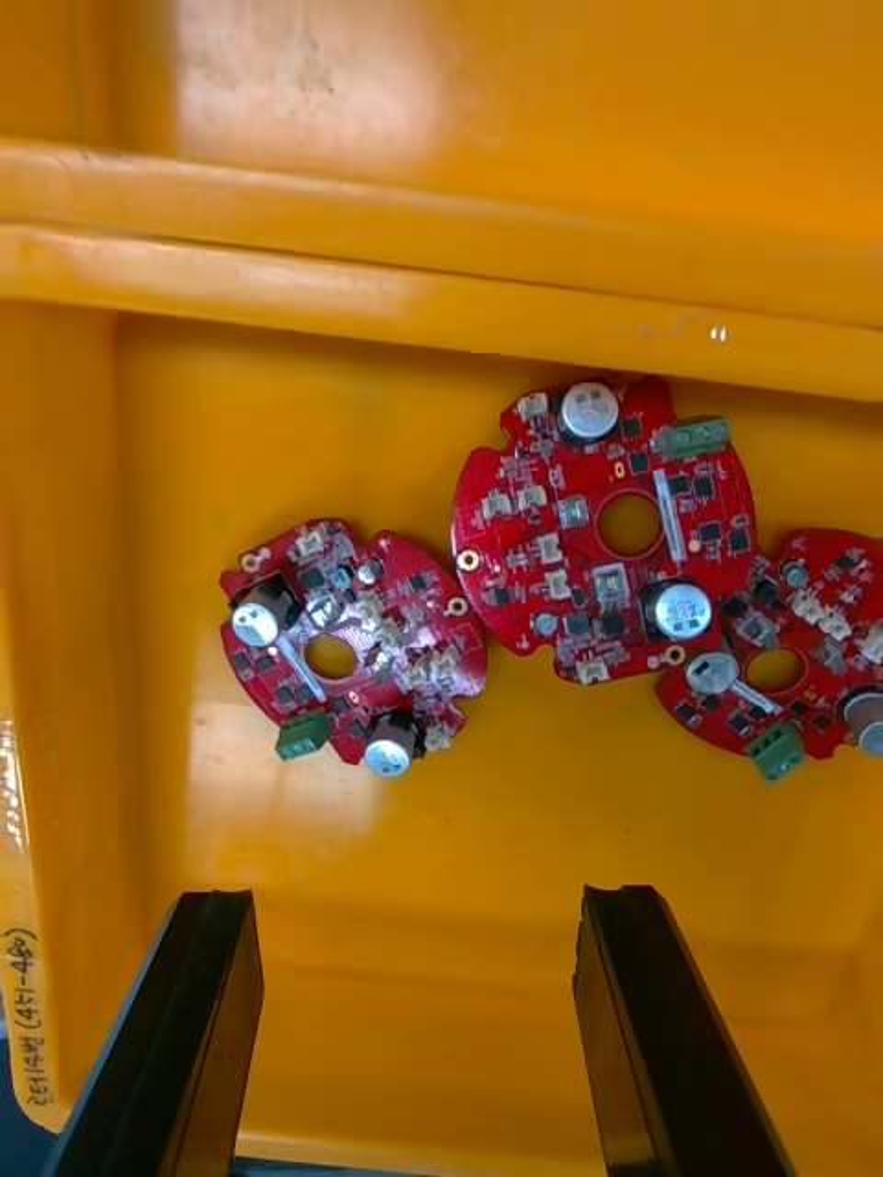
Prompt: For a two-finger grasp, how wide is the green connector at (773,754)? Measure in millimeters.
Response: about 18 mm

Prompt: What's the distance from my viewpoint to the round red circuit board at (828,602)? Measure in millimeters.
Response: about 229 mm

